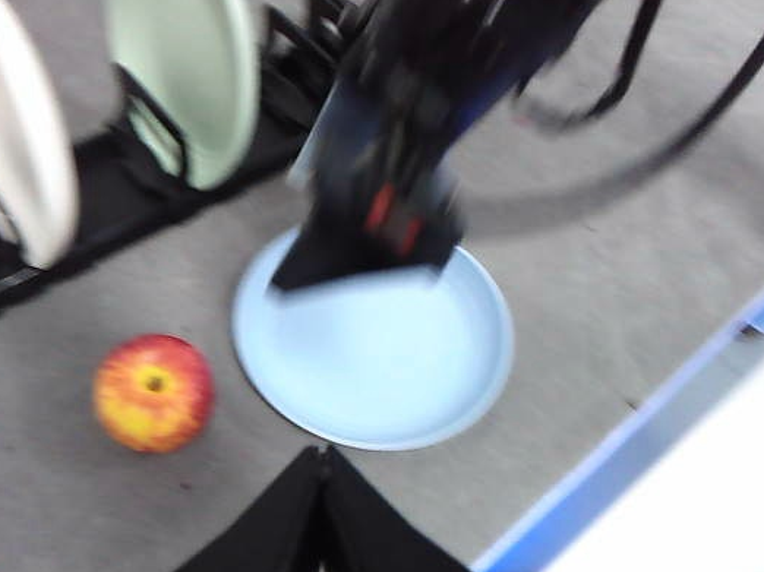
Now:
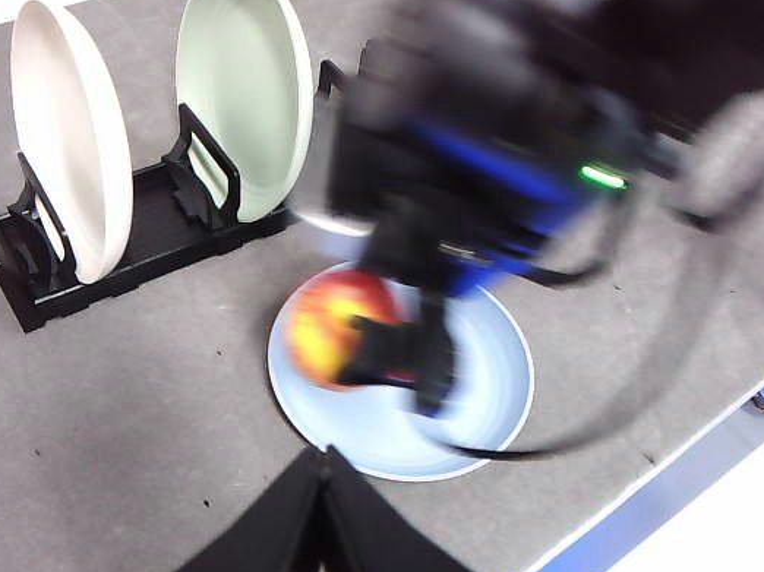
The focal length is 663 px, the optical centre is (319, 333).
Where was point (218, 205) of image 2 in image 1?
[171, 172]
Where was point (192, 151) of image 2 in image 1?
[136, 115]
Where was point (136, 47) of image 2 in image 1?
[73, 2]
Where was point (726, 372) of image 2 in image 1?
[704, 308]
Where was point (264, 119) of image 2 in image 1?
[211, 76]
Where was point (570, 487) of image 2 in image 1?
[551, 439]
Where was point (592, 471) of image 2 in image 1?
[572, 421]
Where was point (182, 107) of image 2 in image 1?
[123, 68]
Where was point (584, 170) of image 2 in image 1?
moved
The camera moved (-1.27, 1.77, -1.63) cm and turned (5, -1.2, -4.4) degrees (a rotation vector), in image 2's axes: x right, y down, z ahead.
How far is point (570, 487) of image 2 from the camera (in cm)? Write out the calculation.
Same point in image 1: (551, 439)
Lens distortion: small
With the camera's turn undone = (551, 439) rotated by (-5, 1.2, 4.4) degrees = (560, 519)
Disparity in y = 519 - 487 = 32 px
Pixels from centre = 519 - 333 = 186 px
Depth = (focal length * move down - pixels from centre * move ahead) / disparity = (663 * 1.77 - 186 * (-1.63)) / 32 = (1173.51 - (-303.18)) / 32 = 1476.69 / 32 = 46.1 cm
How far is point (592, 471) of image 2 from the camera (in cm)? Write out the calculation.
Same point in image 1: (572, 421)
Lens distortion: small
With the camera's turn undone = (572, 421) rotated by (-5, 1.2, 4.4) degrees = (583, 502)
Disparity in y = 502 - 471 = 31 px
Pixels from centre = 502 - 333 = 169 px
Depth = (focal length * move down - pixels from centre * move ahead) / disparity = (663 * 1.77 - 169 * (-1.63)) / 31 = (1173.51 - (-275.47)) / 31 = 1448.98 / 31 = 46.7 cm
